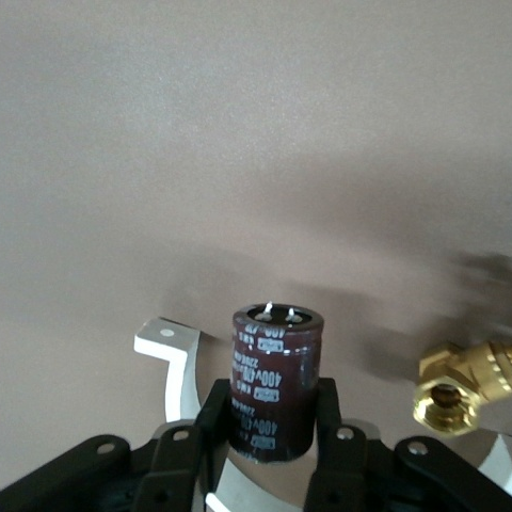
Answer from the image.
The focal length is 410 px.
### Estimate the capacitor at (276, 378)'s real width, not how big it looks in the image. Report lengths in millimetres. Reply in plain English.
From the image, the width of the capacitor at (276, 378) is estimated at 28 mm.

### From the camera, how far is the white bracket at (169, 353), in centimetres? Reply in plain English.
The camera is separated from the white bracket at (169, 353) by 18.5 cm.

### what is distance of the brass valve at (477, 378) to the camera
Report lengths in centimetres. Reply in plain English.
The estimated depth of the brass valve at (477, 378) from the camera is 16.0 cm.

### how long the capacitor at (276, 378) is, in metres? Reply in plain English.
The estimated length of the capacitor at (276, 378) is 0.052 m.

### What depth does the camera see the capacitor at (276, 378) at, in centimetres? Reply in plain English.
Measured from the camera, the capacitor at (276, 378) is 12.7 cm away.

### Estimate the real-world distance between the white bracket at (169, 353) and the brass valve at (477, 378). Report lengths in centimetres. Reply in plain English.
The direct distance between the white bracket at (169, 353) and the brass valve at (477, 378) works out to 13.0 cm.

